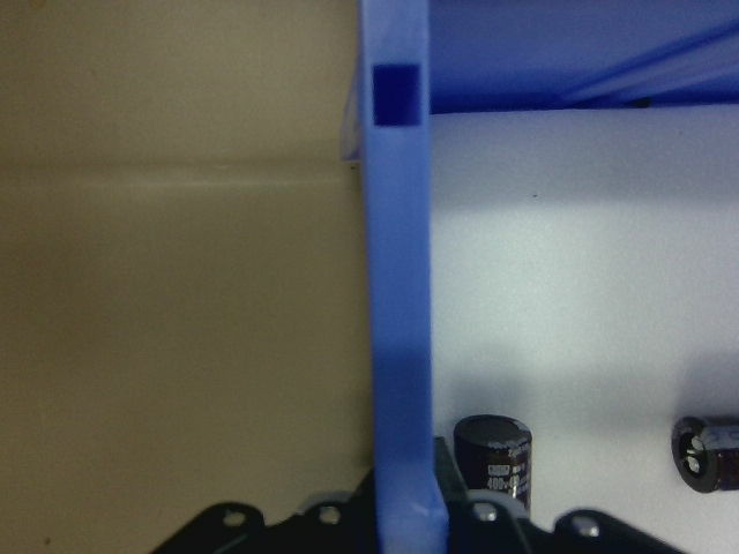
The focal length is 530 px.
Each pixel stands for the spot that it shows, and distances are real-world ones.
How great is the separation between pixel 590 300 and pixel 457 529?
143 millimetres

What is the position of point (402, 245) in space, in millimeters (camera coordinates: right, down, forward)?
(5, -5, 94)

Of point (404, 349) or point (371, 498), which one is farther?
point (371, 498)

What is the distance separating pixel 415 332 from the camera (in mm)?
98

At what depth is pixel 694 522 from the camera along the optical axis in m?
0.237

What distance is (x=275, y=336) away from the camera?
0.769ft

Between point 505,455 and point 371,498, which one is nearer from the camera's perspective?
point 371,498

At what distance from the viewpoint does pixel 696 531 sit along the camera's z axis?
0.238 metres

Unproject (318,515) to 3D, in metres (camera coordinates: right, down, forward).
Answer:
(-0.012, 0.051, 0.113)

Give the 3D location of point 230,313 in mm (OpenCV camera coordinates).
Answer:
(-62, 16, 232)

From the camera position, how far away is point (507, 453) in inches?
8.07

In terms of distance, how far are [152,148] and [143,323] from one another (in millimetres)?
75

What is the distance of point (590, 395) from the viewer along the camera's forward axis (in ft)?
0.757

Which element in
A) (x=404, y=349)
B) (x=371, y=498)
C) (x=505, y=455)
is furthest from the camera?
(x=505, y=455)

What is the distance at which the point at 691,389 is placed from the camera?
0.759ft

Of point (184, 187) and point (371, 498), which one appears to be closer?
point (371, 498)

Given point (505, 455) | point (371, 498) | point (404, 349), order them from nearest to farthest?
point (404, 349) < point (371, 498) < point (505, 455)

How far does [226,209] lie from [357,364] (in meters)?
0.088

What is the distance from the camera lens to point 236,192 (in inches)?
8.81

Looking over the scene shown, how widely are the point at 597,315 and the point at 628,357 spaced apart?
0.077 feet

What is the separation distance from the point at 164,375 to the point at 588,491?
194 mm

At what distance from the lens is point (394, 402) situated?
10.0 cm
